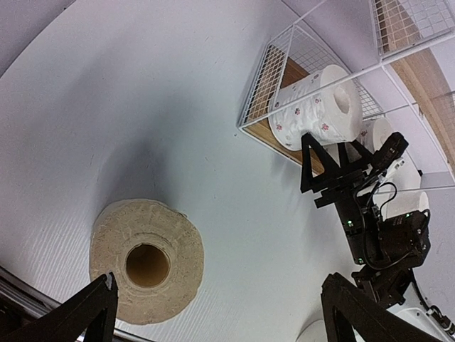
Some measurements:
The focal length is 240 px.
If the flower-printed roll near x=313, y=107 stays put, does the gripper need to shift left to align with it?
No.
If the robot's other arm moved the tan roll near x=146, y=260 into line with this gripper, toward which side of the image would it move it?
Right.
Which way in the image, up or down, should the robot move the flower-printed roll near x=313, y=107 to put it at the tan roll near x=146, y=260?
Down.
